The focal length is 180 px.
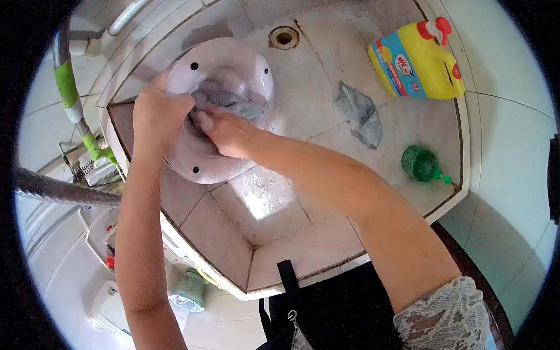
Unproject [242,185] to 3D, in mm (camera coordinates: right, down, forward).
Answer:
(-119, 13, 448)

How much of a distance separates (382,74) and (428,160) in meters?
0.24

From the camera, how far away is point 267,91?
0.32 meters

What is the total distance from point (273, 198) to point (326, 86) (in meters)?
0.30

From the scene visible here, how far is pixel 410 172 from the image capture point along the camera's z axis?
1.323 feet

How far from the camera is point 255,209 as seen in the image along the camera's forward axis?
0.47 meters

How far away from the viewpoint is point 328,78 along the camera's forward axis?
1.169 ft

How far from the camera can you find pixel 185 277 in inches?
43.03

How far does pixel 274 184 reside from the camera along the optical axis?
0.45 metres

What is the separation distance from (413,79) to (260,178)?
41.4cm

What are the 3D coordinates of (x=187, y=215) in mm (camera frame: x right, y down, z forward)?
(-221, 78, 339)

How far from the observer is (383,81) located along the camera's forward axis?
0.34 meters

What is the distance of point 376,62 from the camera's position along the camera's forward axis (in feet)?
1.04

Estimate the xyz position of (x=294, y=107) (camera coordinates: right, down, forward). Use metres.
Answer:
(0.012, -0.166, 0.385)

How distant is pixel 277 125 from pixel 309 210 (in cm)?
23.6

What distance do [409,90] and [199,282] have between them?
1574mm

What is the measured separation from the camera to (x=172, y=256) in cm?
116.8
